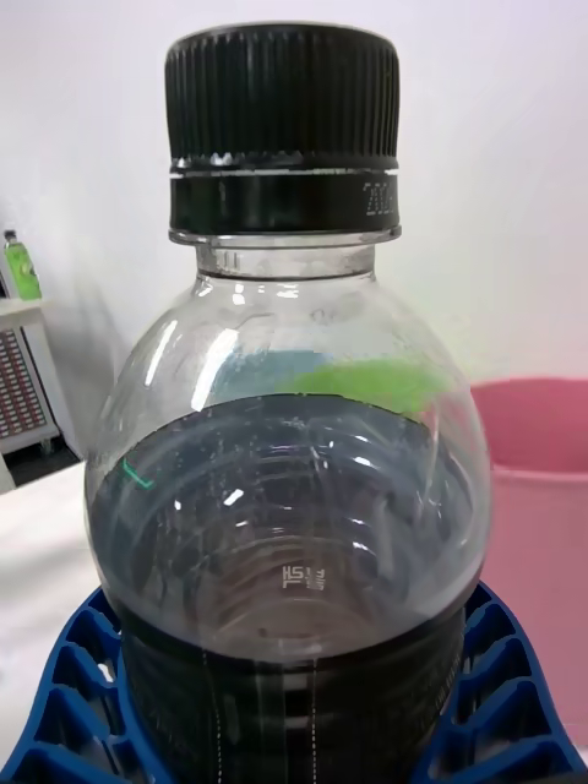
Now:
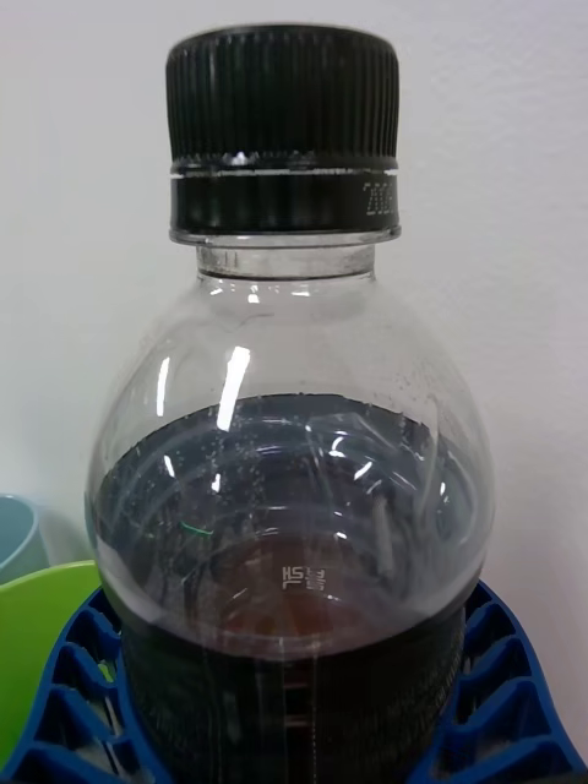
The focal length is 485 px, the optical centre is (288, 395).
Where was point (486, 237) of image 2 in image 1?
out of view
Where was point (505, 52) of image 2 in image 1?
out of view
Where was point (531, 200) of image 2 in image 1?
out of view
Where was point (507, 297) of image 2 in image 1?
out of view
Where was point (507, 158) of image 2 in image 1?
out of view
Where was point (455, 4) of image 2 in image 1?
out of view
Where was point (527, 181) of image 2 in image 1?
out of view
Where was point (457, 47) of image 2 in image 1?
out of view
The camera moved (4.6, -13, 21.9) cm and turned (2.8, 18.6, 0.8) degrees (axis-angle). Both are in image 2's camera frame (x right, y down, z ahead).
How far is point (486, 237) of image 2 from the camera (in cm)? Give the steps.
Match in image 1: out of view, so can't triangulate
Depth ~ 20.8 cm
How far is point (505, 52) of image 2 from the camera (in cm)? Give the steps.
Match in image 1: out of view, so can't triangulate
Depth ~ 18.6 cm
